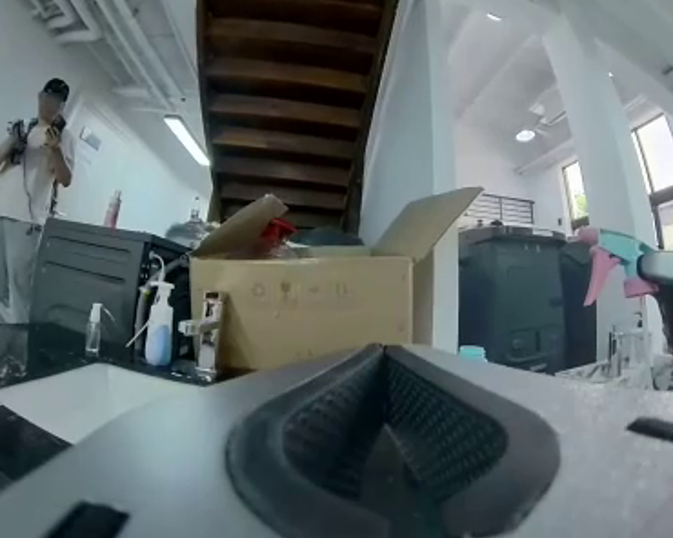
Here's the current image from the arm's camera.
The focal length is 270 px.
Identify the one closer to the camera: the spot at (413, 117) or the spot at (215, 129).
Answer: spot at (413, 117)
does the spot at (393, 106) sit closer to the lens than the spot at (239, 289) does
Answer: no
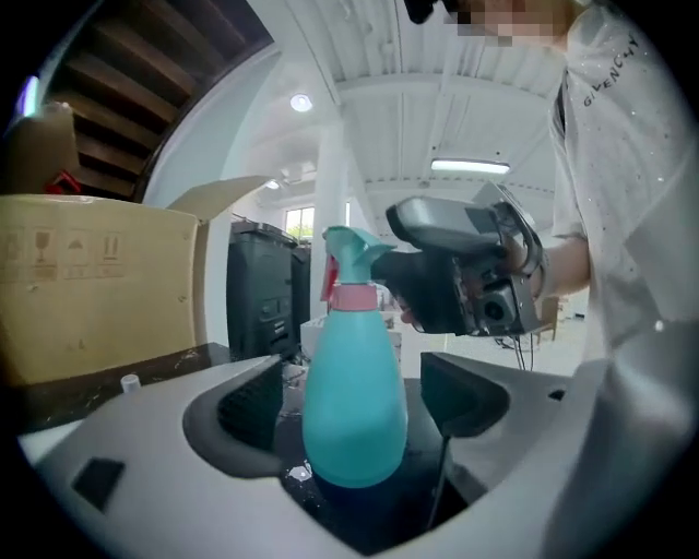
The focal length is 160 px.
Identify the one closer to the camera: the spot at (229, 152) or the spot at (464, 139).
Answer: spot at (229, 152)
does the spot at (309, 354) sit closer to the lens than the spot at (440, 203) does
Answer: no
